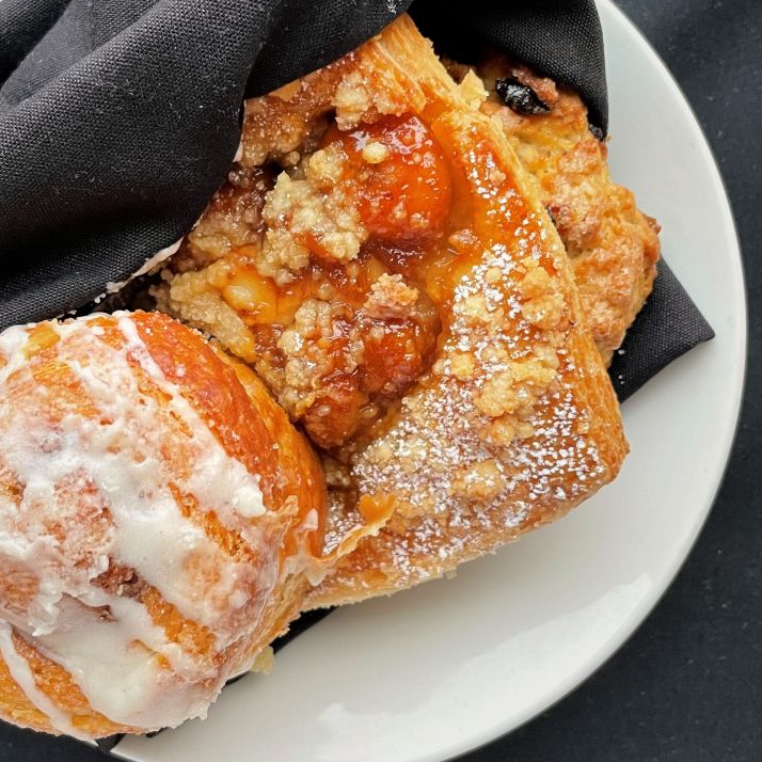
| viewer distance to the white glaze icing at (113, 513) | 28.2 centimetres |
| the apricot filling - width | 5.6 centimetres |
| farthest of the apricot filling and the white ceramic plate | The white ceramic plate |
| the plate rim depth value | 36.6 centimetres |
